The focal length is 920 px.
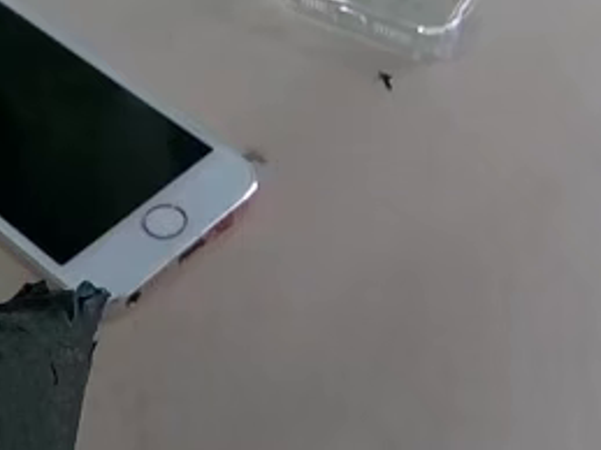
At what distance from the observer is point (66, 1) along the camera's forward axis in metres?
0.269

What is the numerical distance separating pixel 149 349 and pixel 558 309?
91mm

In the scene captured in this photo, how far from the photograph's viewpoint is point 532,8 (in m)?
0.270

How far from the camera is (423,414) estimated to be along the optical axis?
19.0 cm

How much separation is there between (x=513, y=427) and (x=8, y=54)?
164mm

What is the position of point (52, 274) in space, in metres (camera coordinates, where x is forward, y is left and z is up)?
(0.207, 0.056, -0.011)

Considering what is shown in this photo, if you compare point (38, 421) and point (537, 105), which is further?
point (537, 105)

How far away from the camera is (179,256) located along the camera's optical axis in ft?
0.701

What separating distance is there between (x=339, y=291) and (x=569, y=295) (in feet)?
0.172

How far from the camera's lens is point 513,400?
192 mm

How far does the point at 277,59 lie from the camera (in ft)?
0.842

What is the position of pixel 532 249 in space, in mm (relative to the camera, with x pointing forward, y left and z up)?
(216, -55, -6)

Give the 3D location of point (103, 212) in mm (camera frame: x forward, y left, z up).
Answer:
(219, 47, 3)

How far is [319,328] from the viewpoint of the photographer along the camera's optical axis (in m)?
0.203

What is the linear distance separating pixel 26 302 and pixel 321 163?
5.59 inches

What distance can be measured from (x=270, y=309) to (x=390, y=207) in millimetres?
41

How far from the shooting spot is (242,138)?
0.239 m

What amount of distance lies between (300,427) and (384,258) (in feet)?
0.157

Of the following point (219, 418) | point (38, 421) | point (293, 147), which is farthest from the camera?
point (293, 147)

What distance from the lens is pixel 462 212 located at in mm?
224

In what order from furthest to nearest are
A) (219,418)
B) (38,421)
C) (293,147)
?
1. (293,147)
2. (219,418)
3. (38,421)
